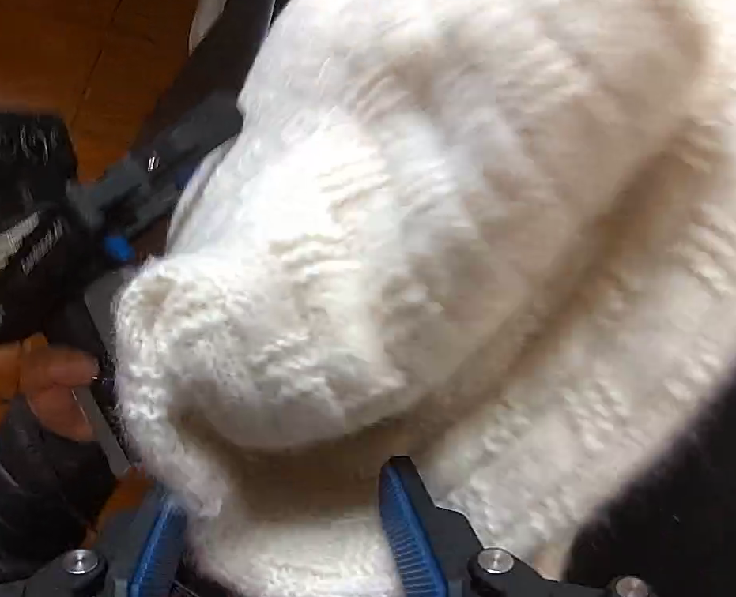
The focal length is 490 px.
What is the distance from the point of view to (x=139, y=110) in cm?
127.5

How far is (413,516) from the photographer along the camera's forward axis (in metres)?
0.09

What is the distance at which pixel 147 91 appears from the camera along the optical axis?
128.8cm

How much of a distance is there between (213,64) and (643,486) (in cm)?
72.6

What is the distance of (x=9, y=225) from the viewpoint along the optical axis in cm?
19.2

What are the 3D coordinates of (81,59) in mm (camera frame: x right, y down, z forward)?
(-811, -740, 1148)

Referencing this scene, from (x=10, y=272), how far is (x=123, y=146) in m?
1.26

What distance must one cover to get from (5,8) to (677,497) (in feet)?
5.63

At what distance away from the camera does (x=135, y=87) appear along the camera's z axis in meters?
1.26

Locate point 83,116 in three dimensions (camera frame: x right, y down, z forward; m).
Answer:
(-0.786, -0.545, 1.161)

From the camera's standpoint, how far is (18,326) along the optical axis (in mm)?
199

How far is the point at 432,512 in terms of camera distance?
0.09 metres

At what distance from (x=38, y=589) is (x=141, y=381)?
0.154 ft

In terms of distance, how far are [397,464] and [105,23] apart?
1622mm

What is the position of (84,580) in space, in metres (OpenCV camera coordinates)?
(-0.045, 0.046, 0.060)

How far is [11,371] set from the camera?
994mm

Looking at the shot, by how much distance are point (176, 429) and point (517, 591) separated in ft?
0.24

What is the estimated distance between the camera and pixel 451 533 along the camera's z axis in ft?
0.28
